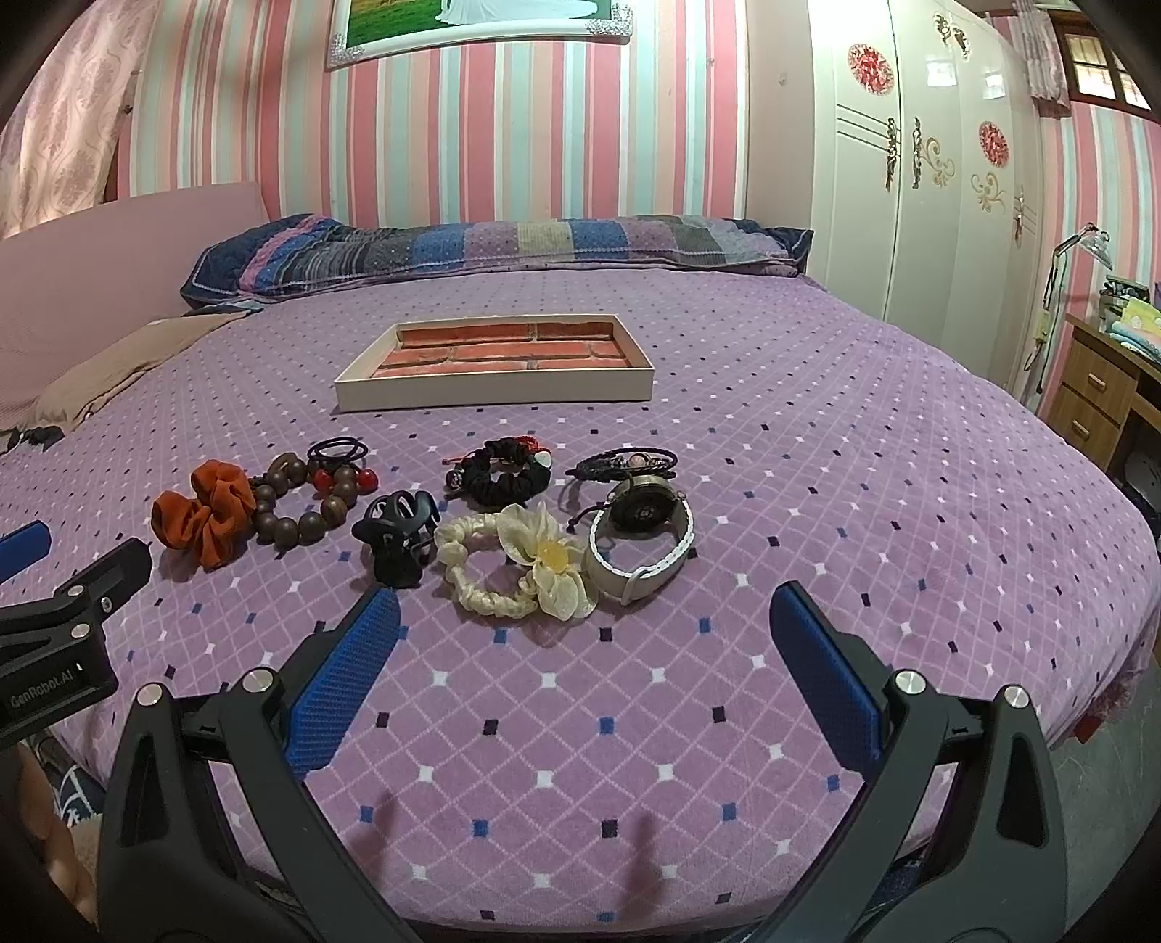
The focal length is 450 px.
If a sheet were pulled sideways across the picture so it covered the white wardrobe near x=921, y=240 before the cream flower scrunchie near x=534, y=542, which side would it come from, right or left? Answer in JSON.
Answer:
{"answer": "right"}
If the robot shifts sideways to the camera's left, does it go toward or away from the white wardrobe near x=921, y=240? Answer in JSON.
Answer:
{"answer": "away from"}
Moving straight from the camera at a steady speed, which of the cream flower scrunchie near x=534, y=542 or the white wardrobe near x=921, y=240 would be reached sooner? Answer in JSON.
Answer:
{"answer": "the cream flower scrunchie"}
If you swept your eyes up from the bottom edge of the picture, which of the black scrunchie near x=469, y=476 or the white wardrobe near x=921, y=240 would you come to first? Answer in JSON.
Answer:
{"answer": "the black scrunchie"}
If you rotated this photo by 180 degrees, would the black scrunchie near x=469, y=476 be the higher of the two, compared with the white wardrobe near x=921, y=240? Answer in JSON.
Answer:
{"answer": "yes"}
